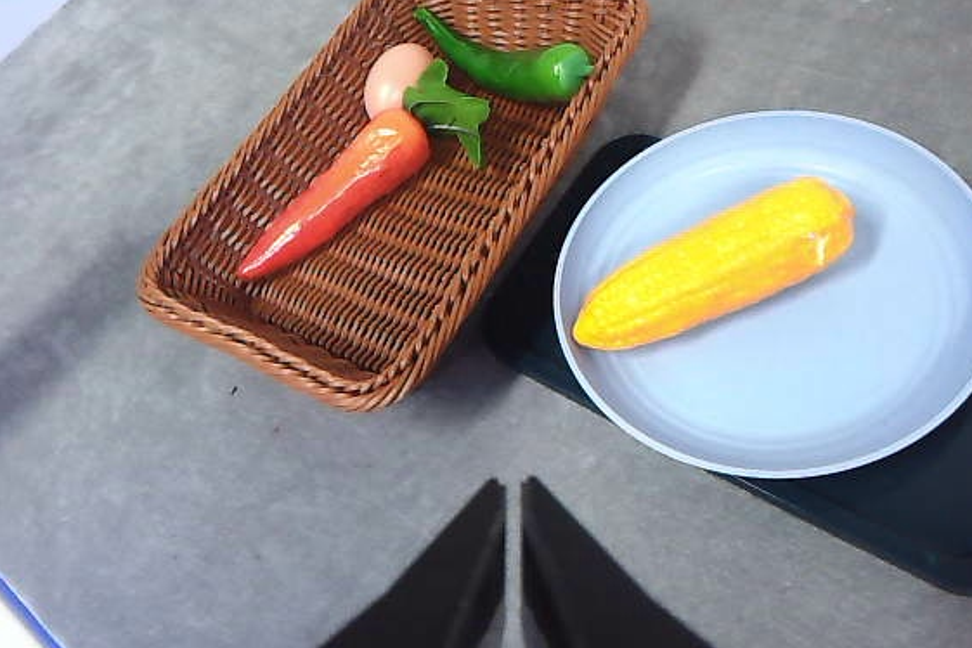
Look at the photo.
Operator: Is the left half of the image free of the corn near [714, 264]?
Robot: yes
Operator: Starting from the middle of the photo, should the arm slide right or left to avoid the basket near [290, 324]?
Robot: right
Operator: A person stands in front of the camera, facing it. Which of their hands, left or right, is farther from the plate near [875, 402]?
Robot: right
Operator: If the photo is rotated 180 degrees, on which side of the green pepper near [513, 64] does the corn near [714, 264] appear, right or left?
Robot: left
